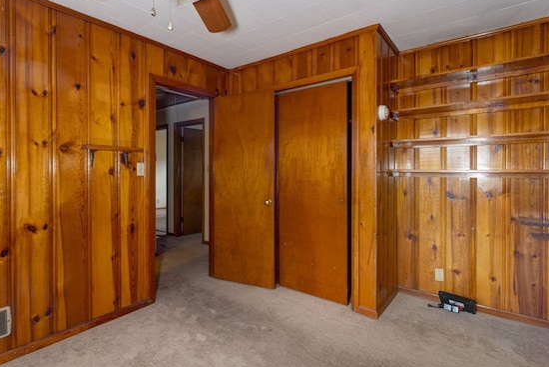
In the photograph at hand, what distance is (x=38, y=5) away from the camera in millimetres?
1902

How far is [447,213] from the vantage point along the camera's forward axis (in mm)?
2783

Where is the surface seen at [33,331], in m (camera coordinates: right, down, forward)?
(-1.65, 1.01, 1.93)

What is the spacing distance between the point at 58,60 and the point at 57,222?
1.18 m

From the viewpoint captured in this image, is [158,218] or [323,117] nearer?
[323,117]

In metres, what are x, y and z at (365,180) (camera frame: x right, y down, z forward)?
(0.77, -0.03, 2.47)

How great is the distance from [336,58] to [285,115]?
2.41 ft

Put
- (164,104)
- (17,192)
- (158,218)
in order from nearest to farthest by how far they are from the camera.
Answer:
(17,192) → (164,104) → (158,218)

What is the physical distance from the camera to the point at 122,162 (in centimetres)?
238

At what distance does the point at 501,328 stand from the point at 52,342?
335 centimetres

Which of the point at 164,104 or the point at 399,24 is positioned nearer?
the point at 399,24

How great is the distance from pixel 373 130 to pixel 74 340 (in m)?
2.78

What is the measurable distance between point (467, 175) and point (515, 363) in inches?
56.3

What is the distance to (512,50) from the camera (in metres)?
2.44

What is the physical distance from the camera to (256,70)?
317 cm

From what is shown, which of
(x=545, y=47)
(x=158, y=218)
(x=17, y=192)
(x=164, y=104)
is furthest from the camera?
(x=158, y=218)

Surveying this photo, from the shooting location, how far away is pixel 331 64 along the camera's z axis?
8.61ft

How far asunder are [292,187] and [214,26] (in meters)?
1.68

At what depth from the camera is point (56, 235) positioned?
2.03 m

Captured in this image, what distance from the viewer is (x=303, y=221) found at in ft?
9.60

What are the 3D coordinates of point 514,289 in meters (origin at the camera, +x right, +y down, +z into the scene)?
(1.98, 0.87, 2.49)

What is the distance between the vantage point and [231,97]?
317 centimetres

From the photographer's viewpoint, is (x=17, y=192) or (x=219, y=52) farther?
(x=219, y=52)
